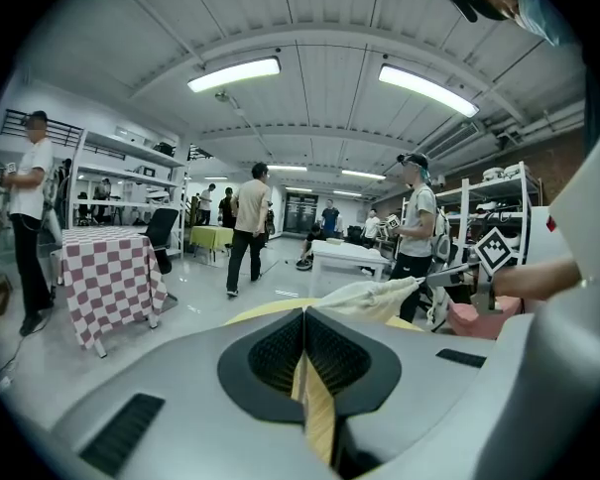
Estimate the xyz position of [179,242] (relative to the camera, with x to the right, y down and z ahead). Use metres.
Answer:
(-2.710, 0.068, 2.842)

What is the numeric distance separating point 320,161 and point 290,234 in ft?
9.148

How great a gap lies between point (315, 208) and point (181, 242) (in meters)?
4.190

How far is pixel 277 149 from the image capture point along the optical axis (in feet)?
12.581

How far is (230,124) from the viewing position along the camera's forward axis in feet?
8.805

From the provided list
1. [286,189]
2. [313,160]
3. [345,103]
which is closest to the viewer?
[345,103]

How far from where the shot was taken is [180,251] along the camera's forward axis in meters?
2.658

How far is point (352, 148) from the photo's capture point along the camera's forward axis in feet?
10.716

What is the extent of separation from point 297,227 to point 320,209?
108.6 cm

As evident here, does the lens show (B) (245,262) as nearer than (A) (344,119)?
No

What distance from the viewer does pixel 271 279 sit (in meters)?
2.523

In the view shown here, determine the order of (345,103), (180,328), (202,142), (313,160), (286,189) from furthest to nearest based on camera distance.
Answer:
(286,189) > (313,160) > (202,142) > (345,103) > (180,328)

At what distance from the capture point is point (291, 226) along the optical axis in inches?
217.84

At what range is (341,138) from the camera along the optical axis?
2567 mm

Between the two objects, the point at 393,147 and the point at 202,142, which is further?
the point at 202,142

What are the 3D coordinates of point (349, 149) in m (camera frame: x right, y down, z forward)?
(1.250, -2.295, 3.327)

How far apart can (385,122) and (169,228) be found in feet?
11.678

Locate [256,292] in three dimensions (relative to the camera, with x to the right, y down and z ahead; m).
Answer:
(-0.615, 0.736, 2.014)

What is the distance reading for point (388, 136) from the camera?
2.425m

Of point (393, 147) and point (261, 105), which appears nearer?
point (261, 105)

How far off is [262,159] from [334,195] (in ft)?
9.276

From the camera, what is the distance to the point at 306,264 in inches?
131.18

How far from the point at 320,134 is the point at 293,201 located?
2.954 metres
